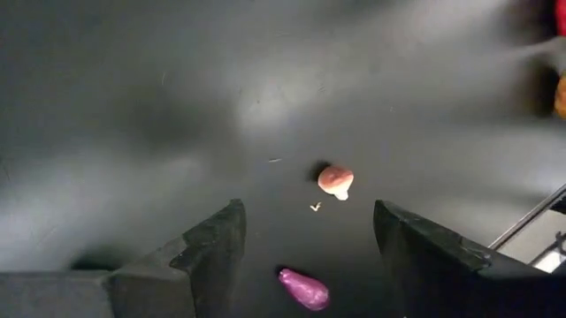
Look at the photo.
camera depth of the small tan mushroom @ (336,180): 9.6in.
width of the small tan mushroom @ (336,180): 1.1in.
